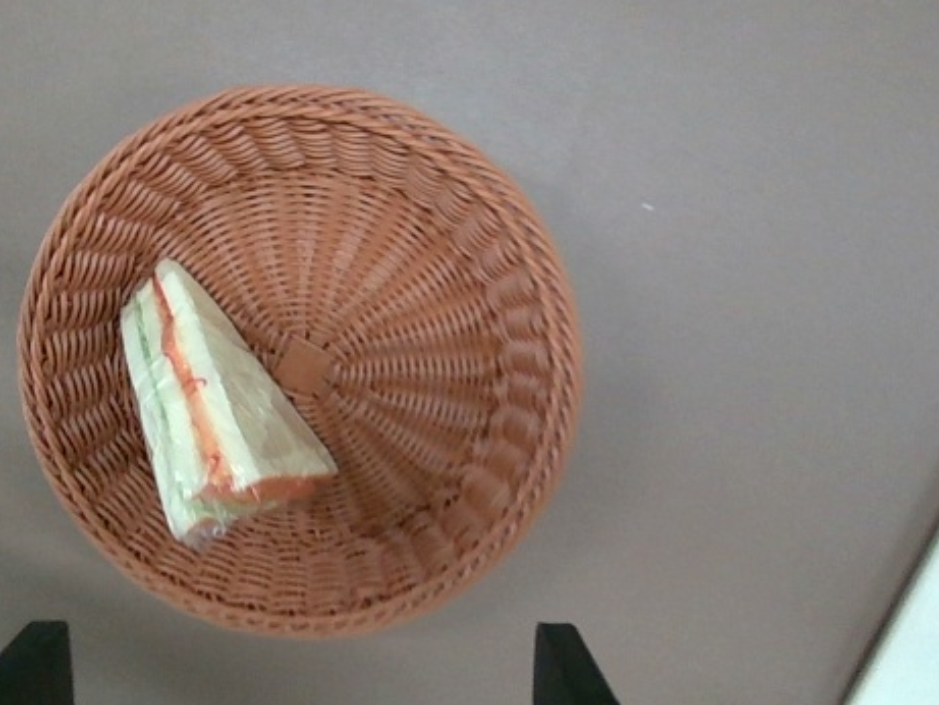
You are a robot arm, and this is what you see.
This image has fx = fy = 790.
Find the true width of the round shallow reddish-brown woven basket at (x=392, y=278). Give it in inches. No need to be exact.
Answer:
11 inches.
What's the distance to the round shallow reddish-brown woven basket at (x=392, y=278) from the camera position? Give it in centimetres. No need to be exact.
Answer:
43 centimetres.
